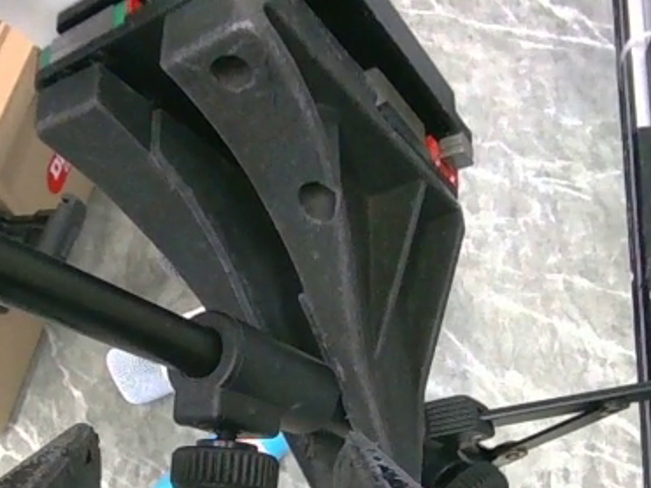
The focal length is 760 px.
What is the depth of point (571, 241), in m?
0.506
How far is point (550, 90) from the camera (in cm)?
56.1
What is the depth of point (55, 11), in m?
0.163
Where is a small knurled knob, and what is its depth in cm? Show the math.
Location: (218, 466)
Edge pixels: (172, 464), (277, 472)
Size in the image = sqrt((277 - 172)**2 + (472 - 464)**2) = 105 px
Actual size ~ 2.2 cm
Depth = focal length * actual size / size in the image = 760 * 2.2 / 105 = 15.9 cm
